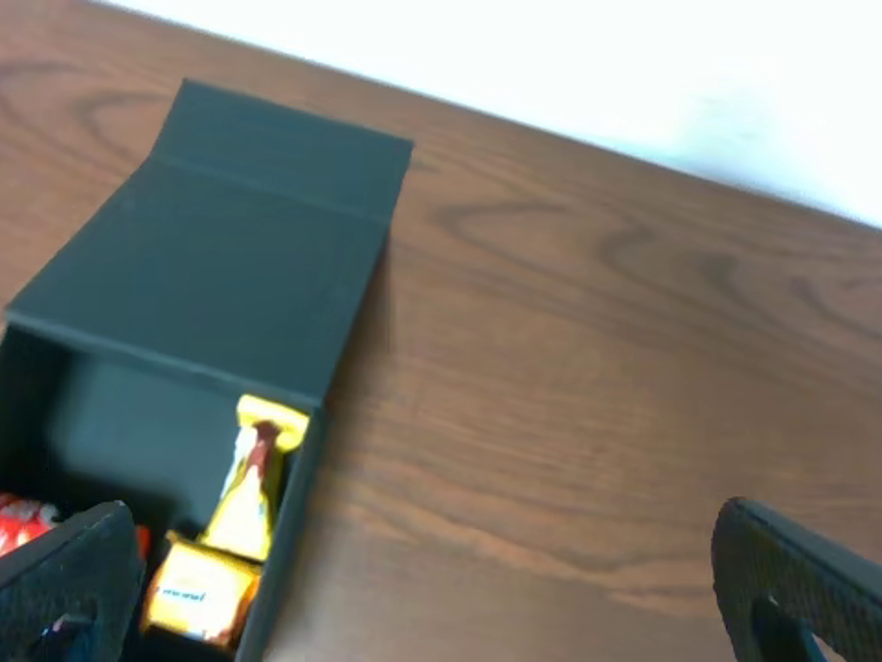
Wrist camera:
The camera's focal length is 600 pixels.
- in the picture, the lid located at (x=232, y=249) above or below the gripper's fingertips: Above.
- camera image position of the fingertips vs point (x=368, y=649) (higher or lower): Higher.
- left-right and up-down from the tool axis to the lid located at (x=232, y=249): Left: 13.6 cm, then down: 5.5 cm.
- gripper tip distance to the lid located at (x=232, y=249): 37.1 cm.
